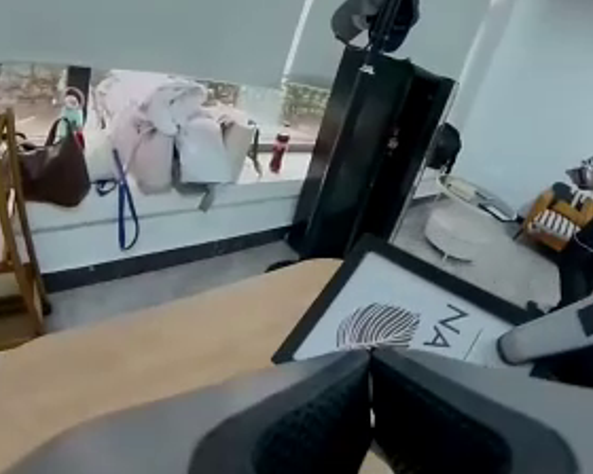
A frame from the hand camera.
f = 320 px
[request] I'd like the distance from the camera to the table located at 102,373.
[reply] ~0.516 m
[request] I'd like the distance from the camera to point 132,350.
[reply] ~0.569 m
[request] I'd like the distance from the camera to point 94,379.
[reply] ~0.501 m
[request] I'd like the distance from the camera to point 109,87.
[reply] ~1.035 m
